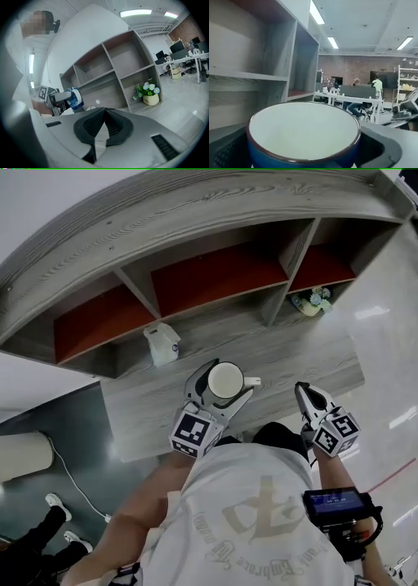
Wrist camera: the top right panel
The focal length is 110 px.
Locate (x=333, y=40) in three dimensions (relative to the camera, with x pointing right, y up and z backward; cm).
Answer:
(77.0, 160.3, -370.0)

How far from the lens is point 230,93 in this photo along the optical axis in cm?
27.7

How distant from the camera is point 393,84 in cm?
428.6

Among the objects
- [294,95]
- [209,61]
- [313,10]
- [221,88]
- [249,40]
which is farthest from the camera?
[313,10]

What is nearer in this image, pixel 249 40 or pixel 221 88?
pixel 221 88

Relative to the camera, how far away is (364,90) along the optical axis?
94.86 inches

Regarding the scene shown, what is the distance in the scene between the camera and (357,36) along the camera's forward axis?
3.66 meters

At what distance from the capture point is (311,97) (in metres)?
0.58

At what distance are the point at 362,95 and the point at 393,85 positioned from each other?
3.10 meters

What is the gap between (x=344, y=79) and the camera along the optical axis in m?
4.84

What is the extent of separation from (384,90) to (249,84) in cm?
542.5

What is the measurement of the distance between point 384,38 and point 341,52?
6.435ft

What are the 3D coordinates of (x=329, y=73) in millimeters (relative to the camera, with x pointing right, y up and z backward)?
(756, 492, -5005)

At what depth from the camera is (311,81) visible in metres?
0.58

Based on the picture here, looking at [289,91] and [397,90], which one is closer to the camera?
[289,91]

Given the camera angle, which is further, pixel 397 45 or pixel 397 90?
pixel 397 90

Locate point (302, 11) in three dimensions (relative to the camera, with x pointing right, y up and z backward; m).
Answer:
(-0.066, 0.483, -0.603)

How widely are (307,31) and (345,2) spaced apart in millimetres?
2465

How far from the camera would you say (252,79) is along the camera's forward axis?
332 millimetres

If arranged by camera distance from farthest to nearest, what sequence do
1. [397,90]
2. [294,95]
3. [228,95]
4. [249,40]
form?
[397,90] > [294,95] > [249,40] > [228,95]

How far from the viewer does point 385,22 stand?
2.55 meters

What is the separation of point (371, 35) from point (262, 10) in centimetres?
423.5

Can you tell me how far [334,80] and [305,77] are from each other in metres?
2.45
